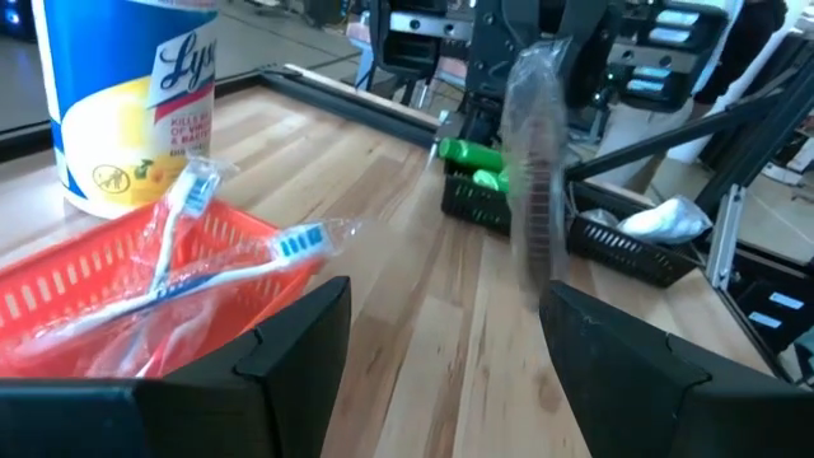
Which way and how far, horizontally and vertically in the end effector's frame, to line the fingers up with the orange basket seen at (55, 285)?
left 19.5 centimetres, down 4.4 centimetres
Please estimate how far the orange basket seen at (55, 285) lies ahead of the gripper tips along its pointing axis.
9.3 centimetres
